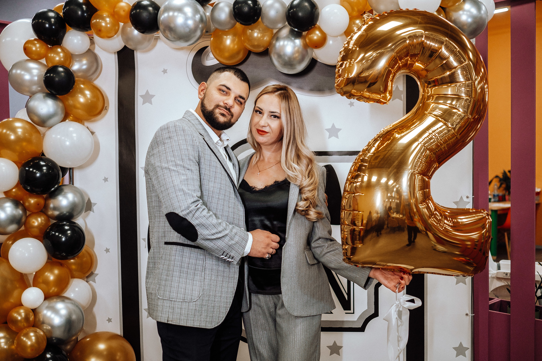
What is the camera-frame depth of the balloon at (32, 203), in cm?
242.0
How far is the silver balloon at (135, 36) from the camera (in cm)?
242.0
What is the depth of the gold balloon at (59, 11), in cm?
241.0
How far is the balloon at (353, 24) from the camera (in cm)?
245.0
